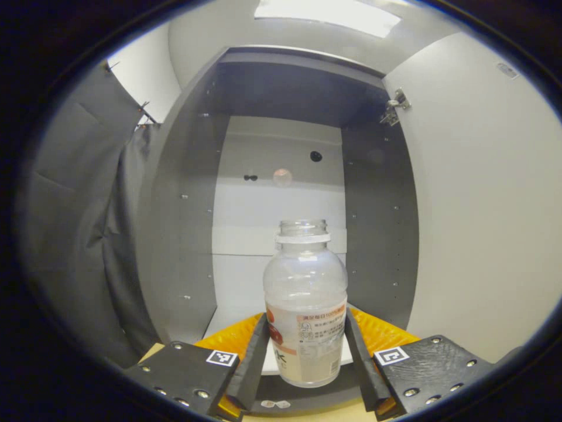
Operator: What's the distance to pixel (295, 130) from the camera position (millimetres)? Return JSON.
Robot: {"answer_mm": 538}
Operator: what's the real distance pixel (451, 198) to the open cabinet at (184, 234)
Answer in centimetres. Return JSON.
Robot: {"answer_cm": 39}
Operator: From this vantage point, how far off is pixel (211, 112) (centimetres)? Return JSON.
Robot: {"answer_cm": 31}
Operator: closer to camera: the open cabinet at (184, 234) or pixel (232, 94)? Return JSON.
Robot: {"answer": "open cabinet at (184, 234)"}
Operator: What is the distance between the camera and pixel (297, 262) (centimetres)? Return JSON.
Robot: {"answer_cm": 11}
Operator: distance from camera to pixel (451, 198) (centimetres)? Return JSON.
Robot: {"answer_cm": 18}
